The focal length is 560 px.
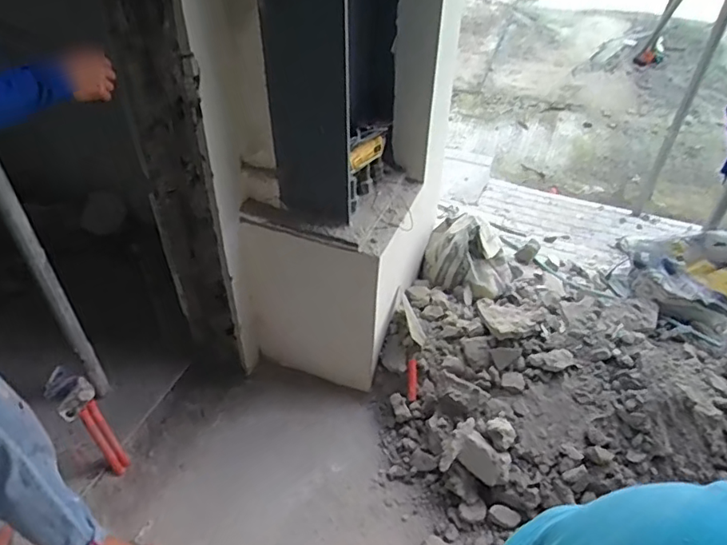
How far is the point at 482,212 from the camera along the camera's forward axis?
268.3 cm

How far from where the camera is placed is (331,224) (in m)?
1.42

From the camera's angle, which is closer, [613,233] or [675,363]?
[675,363]

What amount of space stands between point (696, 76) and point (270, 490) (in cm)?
217.9

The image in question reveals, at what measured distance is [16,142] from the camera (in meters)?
1.84

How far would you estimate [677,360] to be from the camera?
1.50m

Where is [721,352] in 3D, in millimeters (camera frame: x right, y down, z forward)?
(995, 221, 1560)

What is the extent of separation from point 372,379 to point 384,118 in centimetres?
77.3

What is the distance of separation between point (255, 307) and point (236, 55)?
740mm

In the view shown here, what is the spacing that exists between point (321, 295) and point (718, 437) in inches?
41.71

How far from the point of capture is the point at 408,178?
1.60 metres

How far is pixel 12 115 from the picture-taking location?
35.14 inches

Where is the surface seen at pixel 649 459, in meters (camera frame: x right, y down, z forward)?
(0.693, 0.453, 1.364)

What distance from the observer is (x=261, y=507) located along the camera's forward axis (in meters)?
1.52

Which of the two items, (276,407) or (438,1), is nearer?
(438,1)

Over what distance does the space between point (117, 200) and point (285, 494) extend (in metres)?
1.21

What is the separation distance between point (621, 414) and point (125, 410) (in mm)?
1387

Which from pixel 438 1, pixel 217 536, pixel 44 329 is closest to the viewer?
pixel 438 1

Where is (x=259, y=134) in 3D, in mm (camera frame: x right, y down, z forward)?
(-251, -331, 1351)

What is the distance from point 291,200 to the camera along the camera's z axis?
1431mm

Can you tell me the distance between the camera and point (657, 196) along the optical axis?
253.3 cm

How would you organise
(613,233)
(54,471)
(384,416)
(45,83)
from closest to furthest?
(45,83) → (54,471) → (384,416) → (613,233)

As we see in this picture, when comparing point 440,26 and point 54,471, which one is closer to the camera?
point 54,471
